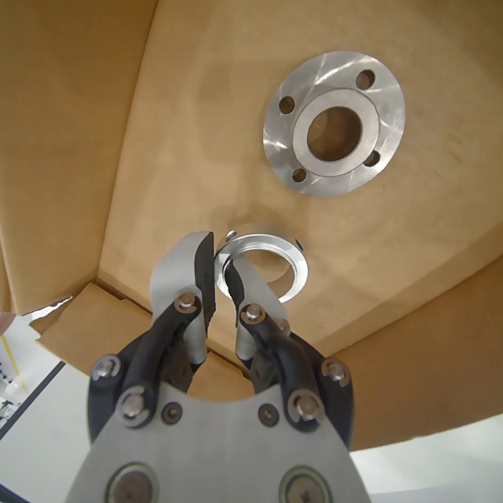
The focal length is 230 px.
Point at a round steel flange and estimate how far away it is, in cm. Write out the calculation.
Position in the image: (317, 91)
Endpoints: (333, 52), (333, 195)
Size in pixels = 195 - 52 = 143 px
Actual size ≈ 5.6 cm
Distance from the camera = focal length · actual size / size in pixels = 230 · 5.6 / 143 = 9.0 cm
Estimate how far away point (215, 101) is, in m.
0.107
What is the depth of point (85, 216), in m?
0.152
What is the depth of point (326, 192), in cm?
10.7
